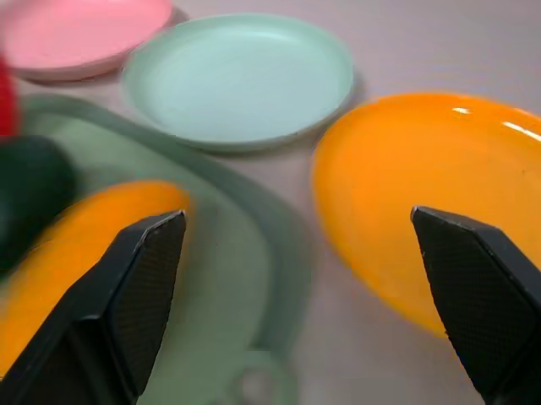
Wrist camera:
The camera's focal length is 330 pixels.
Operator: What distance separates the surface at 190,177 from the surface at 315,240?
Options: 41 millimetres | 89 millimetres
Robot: 89 millimetres
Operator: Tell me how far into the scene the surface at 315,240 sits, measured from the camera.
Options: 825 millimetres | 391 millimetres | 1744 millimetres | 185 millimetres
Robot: 185 millimetres
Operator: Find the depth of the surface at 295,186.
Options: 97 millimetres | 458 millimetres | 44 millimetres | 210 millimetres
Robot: 210 millimetres
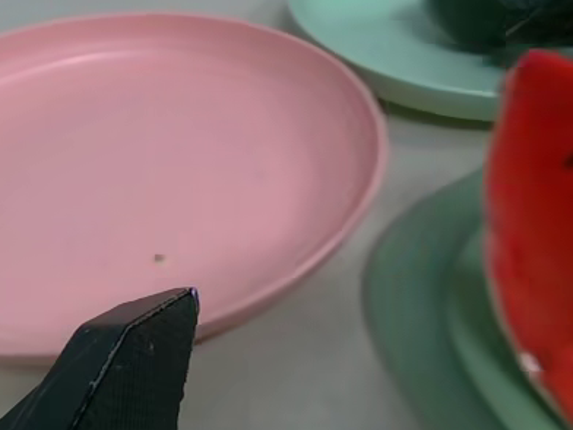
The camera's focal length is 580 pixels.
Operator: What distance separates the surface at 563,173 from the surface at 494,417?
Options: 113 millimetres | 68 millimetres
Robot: 68 millimetres
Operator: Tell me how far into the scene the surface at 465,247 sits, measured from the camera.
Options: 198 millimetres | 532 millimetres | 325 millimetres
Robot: 198 millimetres
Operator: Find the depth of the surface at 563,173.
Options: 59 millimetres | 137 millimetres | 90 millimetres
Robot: 137 millimetres
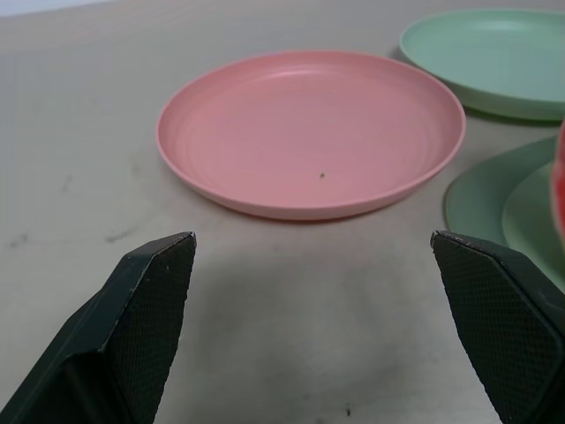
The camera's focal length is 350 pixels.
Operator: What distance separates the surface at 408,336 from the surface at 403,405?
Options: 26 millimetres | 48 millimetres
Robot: 26 millimetres
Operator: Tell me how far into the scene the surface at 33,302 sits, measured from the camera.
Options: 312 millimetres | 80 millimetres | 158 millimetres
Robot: 158 millimetres
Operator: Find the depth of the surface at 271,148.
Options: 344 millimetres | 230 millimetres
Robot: 230 millimetres
